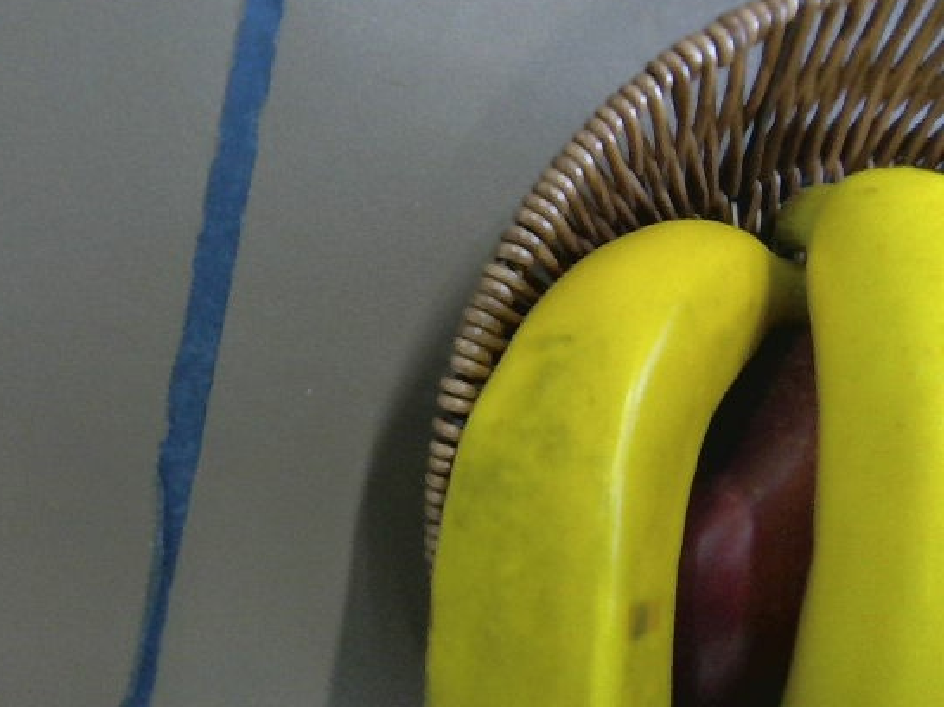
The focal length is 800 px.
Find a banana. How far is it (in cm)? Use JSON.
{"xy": [573, 472], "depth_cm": 13.4}
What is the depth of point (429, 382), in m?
0.204
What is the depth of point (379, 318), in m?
0.202
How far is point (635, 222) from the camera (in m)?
0.187
